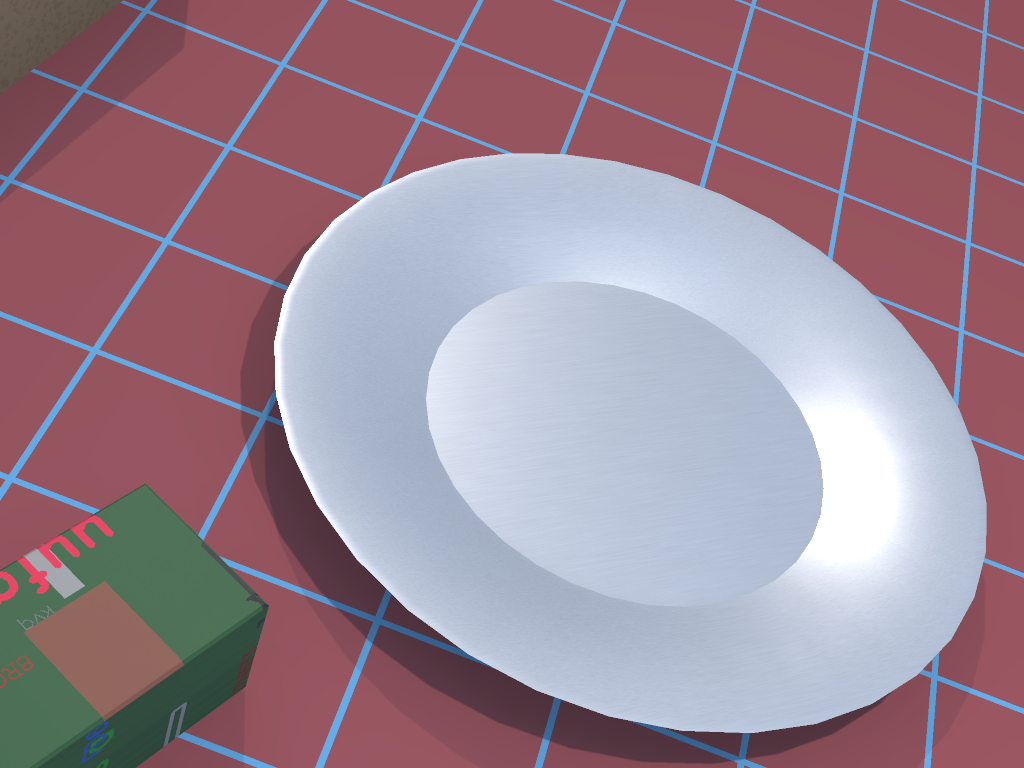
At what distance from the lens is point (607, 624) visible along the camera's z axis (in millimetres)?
435

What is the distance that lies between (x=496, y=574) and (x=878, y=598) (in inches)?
4.45

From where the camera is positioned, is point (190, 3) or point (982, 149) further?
point (982, 149)

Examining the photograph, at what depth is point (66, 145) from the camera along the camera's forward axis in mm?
513

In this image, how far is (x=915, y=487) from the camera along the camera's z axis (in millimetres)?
496

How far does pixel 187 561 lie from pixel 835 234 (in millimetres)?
305

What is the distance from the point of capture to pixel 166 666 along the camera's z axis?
35.7 cm

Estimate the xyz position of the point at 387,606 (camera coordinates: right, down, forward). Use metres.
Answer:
(-0.033, 0.059, 0.430)

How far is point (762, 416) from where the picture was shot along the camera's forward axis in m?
0.512

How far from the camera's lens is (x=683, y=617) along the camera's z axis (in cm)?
44.7

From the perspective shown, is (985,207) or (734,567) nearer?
(734,567)

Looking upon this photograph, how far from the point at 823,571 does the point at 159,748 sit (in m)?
0.198

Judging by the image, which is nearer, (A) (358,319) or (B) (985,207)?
(A) (358,319)

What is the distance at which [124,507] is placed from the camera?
0.382 meters

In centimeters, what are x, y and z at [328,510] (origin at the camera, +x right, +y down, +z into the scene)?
(-4.8, 3.3, 42.3)

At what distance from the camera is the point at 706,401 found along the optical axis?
0.509 metres

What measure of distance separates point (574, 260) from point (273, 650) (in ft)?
0.596
